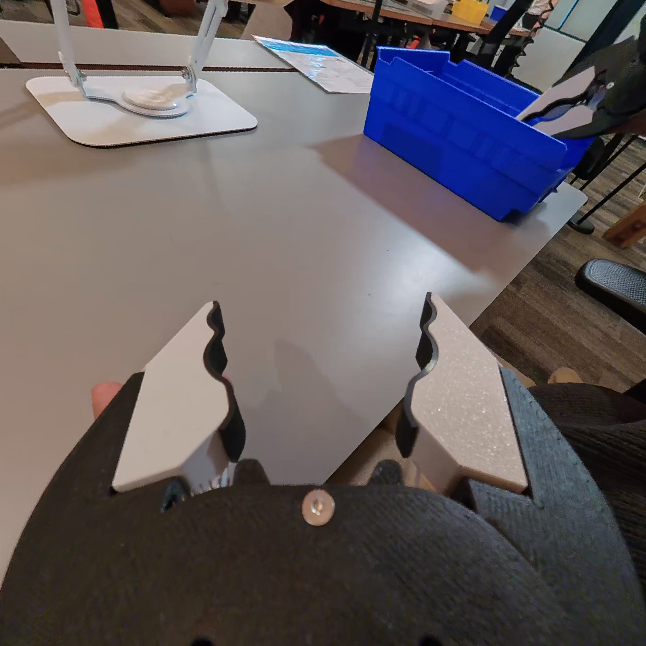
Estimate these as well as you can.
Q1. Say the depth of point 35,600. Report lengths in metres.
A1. Around 0.043 metres.

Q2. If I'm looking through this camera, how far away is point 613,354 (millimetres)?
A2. Around 1397 millimetres.

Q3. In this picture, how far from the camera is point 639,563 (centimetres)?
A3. Around 12.6 centimetres.

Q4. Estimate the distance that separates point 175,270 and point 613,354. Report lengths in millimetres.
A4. Around 2010 millimetres.

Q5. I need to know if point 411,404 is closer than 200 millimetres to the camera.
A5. Yes.

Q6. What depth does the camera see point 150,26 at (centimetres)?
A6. Around 265.9 centimetres.

